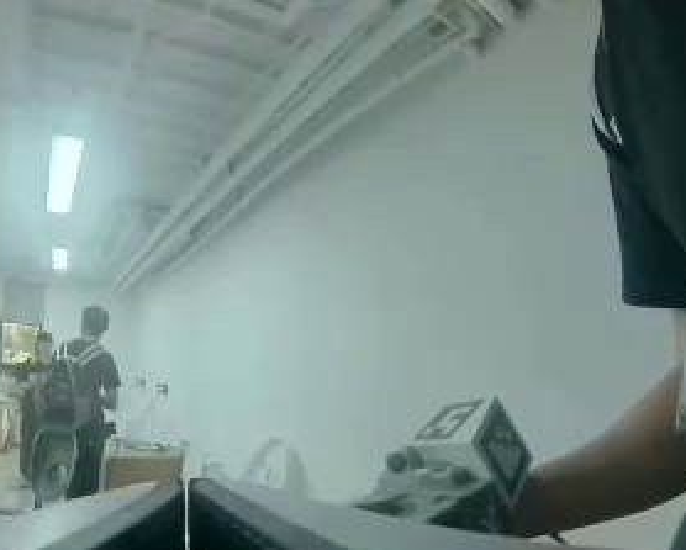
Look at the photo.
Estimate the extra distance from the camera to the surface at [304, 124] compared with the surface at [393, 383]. roughly 0.30 m
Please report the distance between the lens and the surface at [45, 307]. roughly 3.54 m
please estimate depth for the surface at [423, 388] roughly 1.51 m
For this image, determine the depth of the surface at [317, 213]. roughly 2.14 m
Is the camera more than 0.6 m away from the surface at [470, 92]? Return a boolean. true
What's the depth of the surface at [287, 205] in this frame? roughly 2.35 m
